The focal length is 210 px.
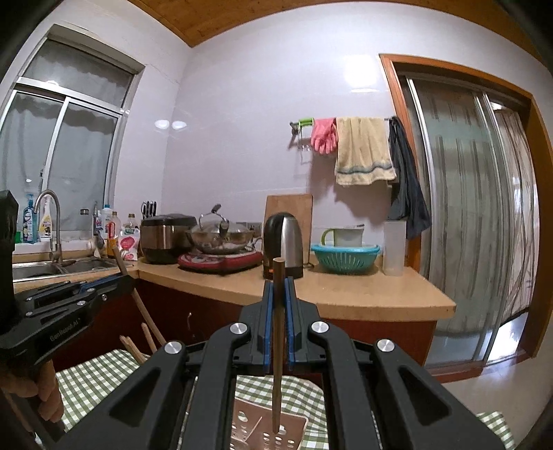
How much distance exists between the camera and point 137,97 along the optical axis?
1.127 meters

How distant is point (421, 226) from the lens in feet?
2.668

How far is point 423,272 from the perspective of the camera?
966mm

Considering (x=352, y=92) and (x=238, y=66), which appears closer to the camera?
(x=352, y=92)

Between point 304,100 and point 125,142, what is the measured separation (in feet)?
4.179

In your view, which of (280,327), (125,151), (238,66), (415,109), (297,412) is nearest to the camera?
(280,327)

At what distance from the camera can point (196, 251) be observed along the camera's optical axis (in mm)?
961

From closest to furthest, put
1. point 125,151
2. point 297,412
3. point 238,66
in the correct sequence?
1. point 297,412
2. point 125,151
3. point 238,66

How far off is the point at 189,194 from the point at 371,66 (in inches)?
59.68

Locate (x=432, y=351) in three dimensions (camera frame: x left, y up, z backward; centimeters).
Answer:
(-109.1, -82.9, -102.3)

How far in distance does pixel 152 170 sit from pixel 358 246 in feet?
5.071

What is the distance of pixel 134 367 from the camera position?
1.253ft

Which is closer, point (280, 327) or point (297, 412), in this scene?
point (280, 327)

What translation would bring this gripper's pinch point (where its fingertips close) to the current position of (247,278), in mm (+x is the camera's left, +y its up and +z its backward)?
(111, -125, -617)

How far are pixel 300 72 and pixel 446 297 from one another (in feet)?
4.724

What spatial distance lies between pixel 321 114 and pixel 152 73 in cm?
150.1

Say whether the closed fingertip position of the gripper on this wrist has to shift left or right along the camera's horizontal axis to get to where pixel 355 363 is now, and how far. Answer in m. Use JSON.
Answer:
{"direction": "right", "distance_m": 0.024}

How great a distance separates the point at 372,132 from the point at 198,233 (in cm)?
94.2

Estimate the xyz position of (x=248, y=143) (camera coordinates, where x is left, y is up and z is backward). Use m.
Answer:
(0.182, 0.555, -1.226)

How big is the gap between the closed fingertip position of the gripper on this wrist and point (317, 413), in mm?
443

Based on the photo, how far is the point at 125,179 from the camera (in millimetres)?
1187

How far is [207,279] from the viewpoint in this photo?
27.96 inches

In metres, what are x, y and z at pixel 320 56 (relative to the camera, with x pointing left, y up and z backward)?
(-0.285, 1.191, -1.041)

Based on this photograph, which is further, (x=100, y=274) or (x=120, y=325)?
(x=120, y=325)

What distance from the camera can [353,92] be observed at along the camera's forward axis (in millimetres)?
982

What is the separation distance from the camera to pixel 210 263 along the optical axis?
769mm

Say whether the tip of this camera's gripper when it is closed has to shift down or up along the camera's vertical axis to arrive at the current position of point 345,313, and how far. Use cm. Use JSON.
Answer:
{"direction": "down", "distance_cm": 15.7}
